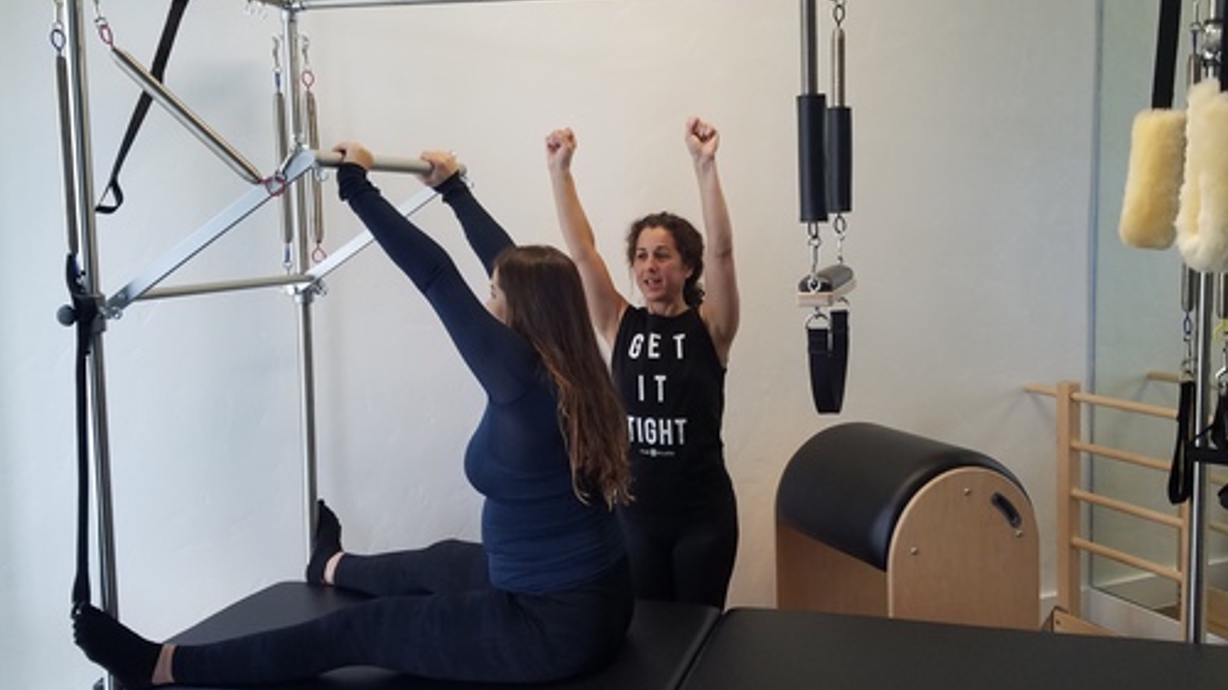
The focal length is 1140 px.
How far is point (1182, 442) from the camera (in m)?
2.47
